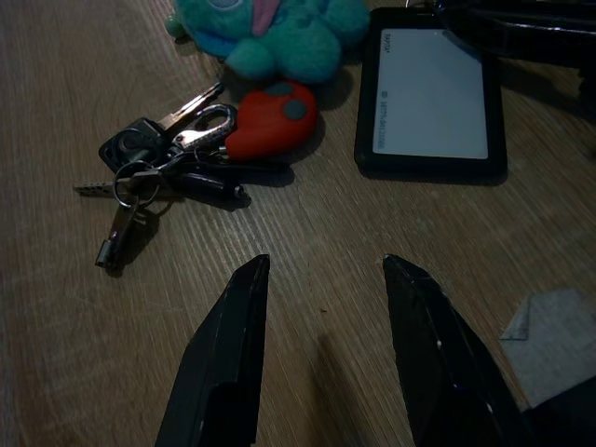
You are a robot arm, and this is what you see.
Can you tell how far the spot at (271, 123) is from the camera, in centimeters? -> It's about 18.3 cm away.
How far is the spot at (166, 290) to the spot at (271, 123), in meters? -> The distance is about 0.094 m.
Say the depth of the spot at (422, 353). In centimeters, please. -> The depth is 8.1 cm.
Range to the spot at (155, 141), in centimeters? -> Estimated at 19.6 cm.
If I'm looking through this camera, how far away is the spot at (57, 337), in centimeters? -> 17.6 cm, roughly.
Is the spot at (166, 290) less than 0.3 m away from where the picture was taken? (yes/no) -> Yes
